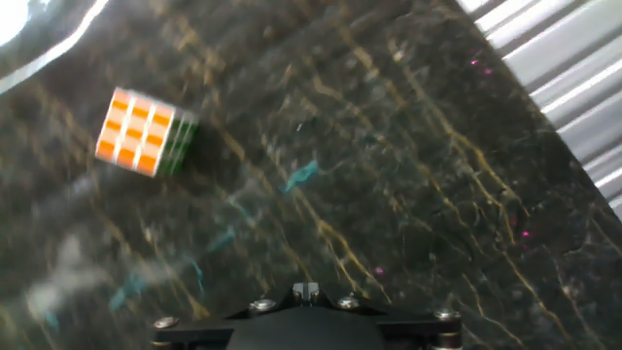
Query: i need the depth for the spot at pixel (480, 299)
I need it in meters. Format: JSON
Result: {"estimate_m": 0.397}
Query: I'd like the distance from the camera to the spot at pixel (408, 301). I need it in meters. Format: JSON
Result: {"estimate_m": 0.404}
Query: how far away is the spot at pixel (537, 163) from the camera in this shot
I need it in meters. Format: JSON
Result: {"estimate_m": 0.386}
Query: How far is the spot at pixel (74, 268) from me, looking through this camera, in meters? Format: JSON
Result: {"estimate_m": 0.432}
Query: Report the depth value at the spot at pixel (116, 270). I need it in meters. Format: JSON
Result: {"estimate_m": 0.428}
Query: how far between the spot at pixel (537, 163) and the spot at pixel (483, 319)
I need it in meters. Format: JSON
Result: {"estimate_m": 0.147}
